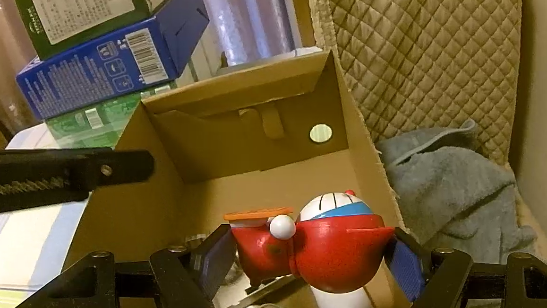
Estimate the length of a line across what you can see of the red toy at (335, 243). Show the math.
Real size ≈ 5.8 cm
Edges: (240, 263), (393, 231)
Size in the image = √((393 - 240)² + (263 - 231)²) = 156 px
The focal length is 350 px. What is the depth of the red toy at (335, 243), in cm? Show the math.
Depth = focal length · real size / size in the image = 350 · 5.8 / 156 = 13.0 cm
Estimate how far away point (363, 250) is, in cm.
12.1
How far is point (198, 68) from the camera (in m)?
0.534
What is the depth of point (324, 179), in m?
0.389
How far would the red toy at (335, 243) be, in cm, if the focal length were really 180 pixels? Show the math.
Depth = focal length · real size / size in the image = 180 · 5.8 / 156 = 6.7 cm
